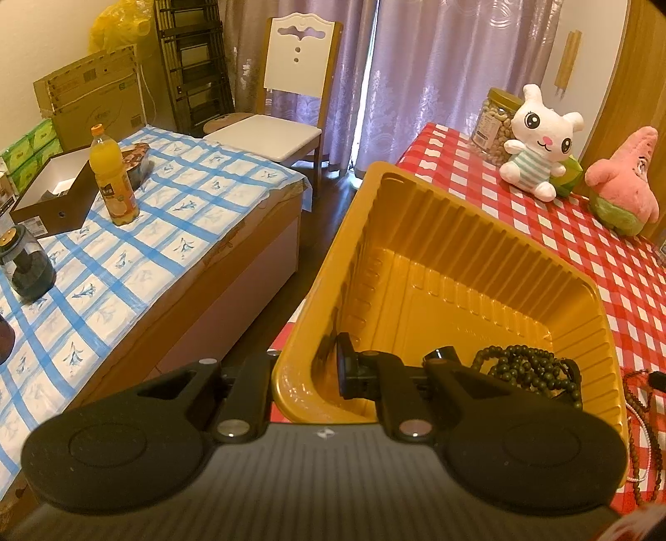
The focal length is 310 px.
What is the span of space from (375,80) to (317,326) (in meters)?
1.545

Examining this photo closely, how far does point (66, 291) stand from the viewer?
1.717 ft

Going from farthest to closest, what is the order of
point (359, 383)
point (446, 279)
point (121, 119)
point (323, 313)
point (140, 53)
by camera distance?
1. point (140, 53)
2. point (121, 119)
3. point (446, 279)
4. point (323, 313)
5. point (359, 383)

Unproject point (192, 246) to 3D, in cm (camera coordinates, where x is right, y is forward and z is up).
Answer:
(-29.8, 65.5, 4.0)

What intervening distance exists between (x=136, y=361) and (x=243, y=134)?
39.99 inches

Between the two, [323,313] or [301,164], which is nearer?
[323,313]

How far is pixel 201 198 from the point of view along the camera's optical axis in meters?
0.776

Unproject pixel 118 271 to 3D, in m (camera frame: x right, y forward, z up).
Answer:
(-0.459, 0.580, -0.017)

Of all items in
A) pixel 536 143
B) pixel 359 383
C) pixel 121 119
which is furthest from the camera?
pixel 121 119

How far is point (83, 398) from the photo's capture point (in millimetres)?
413

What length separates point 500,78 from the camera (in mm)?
1044

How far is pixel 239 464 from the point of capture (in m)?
0.049

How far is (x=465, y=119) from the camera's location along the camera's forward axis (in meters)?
1.284

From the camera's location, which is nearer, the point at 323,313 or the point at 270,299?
the point at 323,313

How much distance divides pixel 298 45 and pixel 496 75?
0.895m

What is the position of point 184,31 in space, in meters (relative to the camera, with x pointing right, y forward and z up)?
(-0.813, 1.276, 1.337)

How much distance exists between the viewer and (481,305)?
25.7 centimetres

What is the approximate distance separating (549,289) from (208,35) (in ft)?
7.015

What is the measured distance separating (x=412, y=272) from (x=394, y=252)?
2.3 centimetres

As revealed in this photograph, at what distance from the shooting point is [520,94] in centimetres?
105.2

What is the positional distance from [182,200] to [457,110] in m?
1.276

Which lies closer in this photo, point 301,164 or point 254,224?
point 254,224

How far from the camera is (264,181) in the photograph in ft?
2.775
